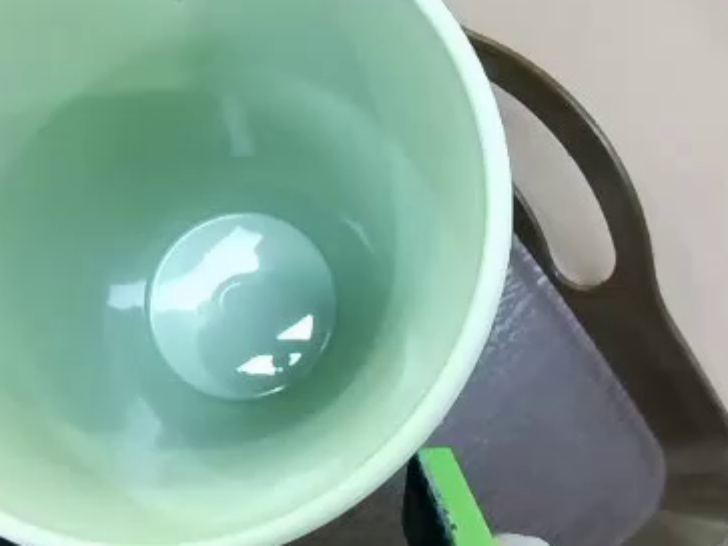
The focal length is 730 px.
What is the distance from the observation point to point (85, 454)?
0.373ft

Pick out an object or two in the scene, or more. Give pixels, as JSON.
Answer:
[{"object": "mint cup", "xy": [173, 211]}]

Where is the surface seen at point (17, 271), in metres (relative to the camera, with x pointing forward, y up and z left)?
(0.125, 0.000, 0.064)

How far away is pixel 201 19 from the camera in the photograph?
0.115m

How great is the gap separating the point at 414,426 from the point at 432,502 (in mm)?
52

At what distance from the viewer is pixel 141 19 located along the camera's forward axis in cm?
11.2

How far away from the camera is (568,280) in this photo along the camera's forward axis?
0.810 feet

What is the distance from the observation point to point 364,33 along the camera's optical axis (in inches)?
4.07

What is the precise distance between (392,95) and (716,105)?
0.215m

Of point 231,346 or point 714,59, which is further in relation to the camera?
point 714,59

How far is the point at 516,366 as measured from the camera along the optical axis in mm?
244

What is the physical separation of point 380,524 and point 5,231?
0.534 feet

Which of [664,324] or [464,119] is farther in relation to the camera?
[664,324]

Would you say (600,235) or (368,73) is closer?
(368,73)

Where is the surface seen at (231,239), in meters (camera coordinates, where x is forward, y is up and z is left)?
(0.210, 0.010, 0.039)

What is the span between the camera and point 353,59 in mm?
112

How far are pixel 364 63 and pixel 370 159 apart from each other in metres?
0.027

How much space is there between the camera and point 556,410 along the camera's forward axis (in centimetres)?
24.3
